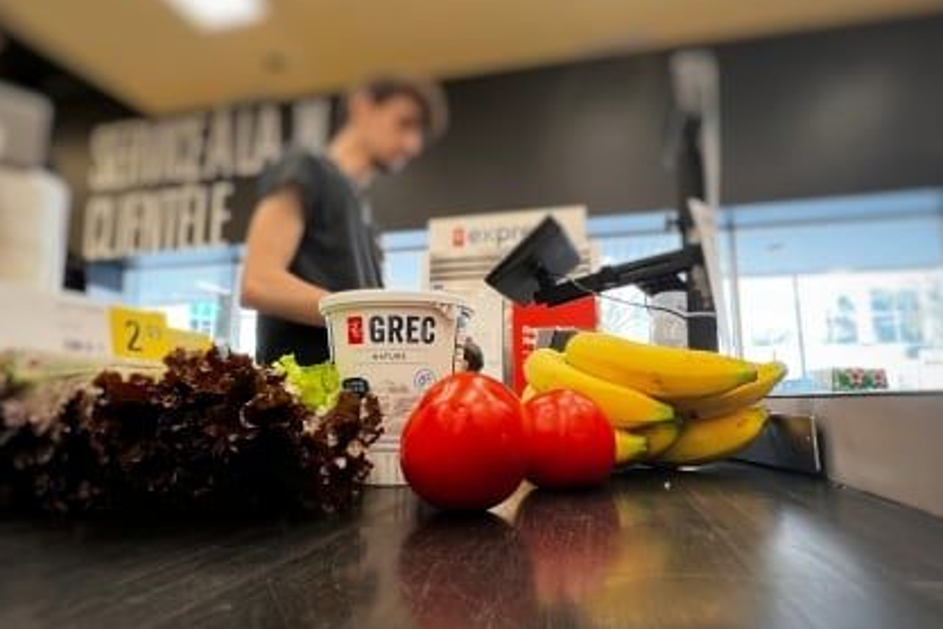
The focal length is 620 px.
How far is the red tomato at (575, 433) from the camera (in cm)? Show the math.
Edges: (565, 389), (565, 489)
Actual size ≈ 9.6 cm
Size in the image = 489 − 389 = 100 px
Distance = focal length × actual size / size in the image = 620 × 9.6 / 100 = 59.5 cm
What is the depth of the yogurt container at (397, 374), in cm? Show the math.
Edges: (393, 290), (393, 486)
Actual size ≈ 18.7 cm
Size in the image = 486 − 290 = 196 px
Distance = focal length × actual size / size in the image = 620 × 18.7 / 196 = 59.2 cm
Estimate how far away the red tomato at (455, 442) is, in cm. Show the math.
Edges: (462, 371), (462, 512)
Actual size ≈ 10.8 cm
Size in the image = 512 − 371 = 141 px
Distance = focal length × actual size / size in the image = 620 × 10.8 / 141 = 47.5 cm
